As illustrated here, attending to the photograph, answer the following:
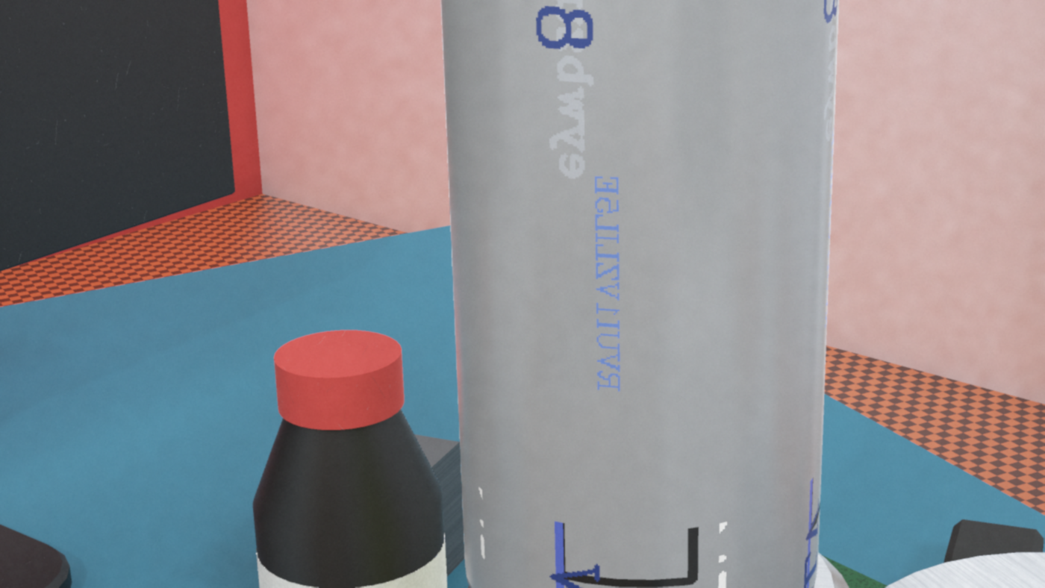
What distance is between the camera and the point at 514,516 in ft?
0.952

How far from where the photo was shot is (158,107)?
0.629 metres

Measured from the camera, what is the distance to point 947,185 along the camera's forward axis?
2961mm

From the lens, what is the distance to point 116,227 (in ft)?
2.046

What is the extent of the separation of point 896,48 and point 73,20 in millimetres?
2523

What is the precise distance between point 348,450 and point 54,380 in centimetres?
35.5

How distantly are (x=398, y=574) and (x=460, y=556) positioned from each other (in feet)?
0.515

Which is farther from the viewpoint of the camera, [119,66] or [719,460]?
[119,66]

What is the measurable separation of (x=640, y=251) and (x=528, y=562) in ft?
0.203

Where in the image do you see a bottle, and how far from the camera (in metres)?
(346, 473), 0.391 metres

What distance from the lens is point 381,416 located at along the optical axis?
393 millimetres

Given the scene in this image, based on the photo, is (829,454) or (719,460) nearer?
(719,460)

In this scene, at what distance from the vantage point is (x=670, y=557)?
0.282 metres

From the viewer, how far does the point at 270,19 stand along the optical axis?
4091mm

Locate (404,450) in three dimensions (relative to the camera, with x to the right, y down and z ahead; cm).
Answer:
(-2.8, 3.7, 40.0)

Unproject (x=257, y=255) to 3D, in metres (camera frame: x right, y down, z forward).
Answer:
(-0.602, -0.087, 3.836)

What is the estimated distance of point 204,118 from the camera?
0.648 meters

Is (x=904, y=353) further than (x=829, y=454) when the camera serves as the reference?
Yes
